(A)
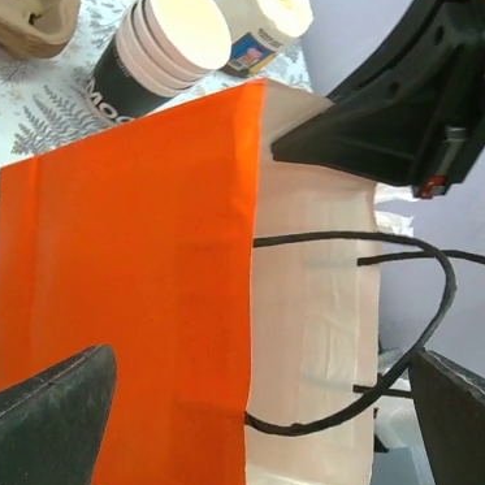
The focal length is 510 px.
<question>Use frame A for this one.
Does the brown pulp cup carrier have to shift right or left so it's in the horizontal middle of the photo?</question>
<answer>right</answer>
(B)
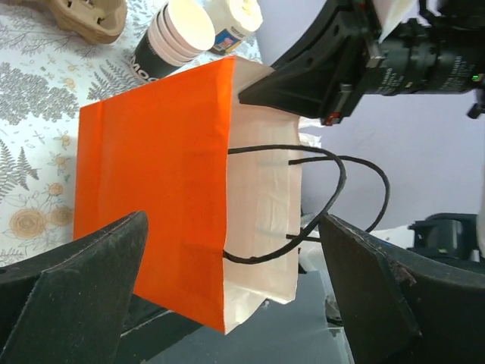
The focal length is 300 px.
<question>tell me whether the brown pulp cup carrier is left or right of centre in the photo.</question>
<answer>left</answer>
